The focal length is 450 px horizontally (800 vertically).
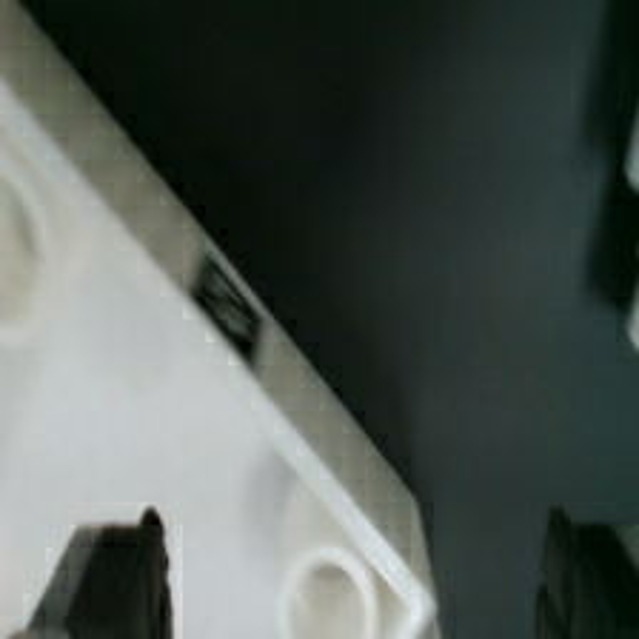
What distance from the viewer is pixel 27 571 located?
181 mm

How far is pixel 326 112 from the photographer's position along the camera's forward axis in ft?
0.473

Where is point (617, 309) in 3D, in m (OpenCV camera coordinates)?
(0.103, -0.001, 0.158)

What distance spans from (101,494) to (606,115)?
19.2cm

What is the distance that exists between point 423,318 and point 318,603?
0.070 meters

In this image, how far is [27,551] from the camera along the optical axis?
0.179 meters

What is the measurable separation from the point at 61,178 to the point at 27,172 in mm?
12

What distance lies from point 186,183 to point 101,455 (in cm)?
6.8

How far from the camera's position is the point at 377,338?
0.160 meters

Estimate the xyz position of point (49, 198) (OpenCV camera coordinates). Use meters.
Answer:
(-0.079, -0.019, 0.130)

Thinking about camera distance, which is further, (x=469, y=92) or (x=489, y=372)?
(x=489, y=372)

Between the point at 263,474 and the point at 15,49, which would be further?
the point at 263,474

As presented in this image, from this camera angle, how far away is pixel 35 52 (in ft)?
0.436

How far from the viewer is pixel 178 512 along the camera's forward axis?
174 mm

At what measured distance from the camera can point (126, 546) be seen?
0.245 ft

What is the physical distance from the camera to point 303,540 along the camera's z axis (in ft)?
0.518

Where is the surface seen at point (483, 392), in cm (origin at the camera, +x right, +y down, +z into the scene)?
(5.8, 1.6, 16.5)

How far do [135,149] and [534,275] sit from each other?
0.136 meters

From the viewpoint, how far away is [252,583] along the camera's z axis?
0.597 ft

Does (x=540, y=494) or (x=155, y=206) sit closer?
(x=155, y=206)
